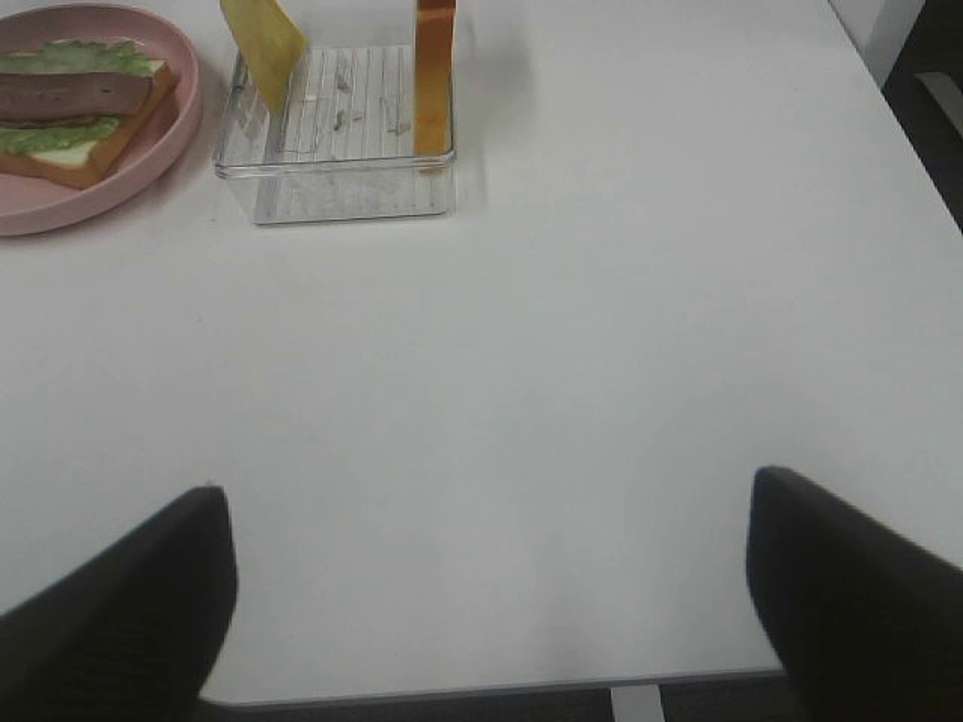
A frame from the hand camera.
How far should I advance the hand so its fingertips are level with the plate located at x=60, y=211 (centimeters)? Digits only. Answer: 32.5
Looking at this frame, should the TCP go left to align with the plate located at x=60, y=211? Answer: yes
